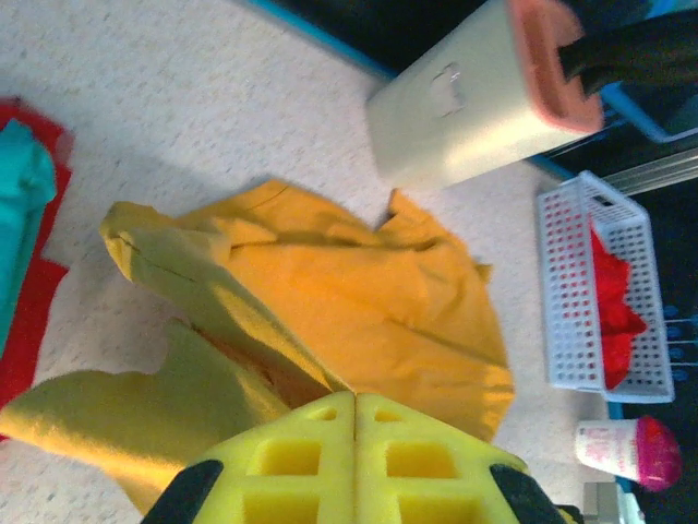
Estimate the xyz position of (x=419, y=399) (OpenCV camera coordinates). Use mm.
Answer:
(74, 144, 443)

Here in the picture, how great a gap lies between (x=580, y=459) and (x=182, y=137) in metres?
0.695

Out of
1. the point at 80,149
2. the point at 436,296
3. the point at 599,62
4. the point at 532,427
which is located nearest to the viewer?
the point at 80,149

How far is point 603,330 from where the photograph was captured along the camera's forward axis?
2.293 feet

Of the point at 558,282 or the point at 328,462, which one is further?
the point at 558,282

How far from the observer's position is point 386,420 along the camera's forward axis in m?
0.079

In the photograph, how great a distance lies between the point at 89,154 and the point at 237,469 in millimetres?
338

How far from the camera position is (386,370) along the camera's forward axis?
443mm

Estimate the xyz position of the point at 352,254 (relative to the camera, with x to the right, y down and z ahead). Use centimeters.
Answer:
(0.4, -0.6, 41.6)

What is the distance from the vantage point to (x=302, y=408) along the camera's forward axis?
8.1 cm

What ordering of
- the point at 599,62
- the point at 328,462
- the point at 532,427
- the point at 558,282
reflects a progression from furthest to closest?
the point at 558,282
the point at 532,427
the point at 599,62
the point at 328,462

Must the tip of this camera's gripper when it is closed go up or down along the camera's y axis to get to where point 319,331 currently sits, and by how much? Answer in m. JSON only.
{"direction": "down", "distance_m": 0.033}

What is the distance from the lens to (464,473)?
0.061 metres

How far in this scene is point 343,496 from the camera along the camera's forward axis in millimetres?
55

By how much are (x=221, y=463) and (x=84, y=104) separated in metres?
0.358

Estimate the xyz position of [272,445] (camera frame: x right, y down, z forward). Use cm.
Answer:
(-1.3, 3.0, 6.9)

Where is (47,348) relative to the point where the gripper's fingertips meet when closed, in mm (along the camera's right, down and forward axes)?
(-206, 25, 191)

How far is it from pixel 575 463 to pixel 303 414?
2.342ft

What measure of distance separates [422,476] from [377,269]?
352 millimetres

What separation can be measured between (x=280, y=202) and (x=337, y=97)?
161 millimetres

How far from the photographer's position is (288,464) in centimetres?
7.2

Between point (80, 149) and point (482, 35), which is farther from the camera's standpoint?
point (482, 35)

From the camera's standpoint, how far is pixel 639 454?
56.2 centimetres

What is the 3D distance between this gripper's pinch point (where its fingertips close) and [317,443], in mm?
25

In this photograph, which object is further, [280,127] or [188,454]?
[280,127]

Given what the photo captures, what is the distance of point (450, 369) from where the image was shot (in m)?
0.467

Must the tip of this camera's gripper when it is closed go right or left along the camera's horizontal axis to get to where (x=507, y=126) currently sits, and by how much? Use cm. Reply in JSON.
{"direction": "right", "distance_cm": 13.7}
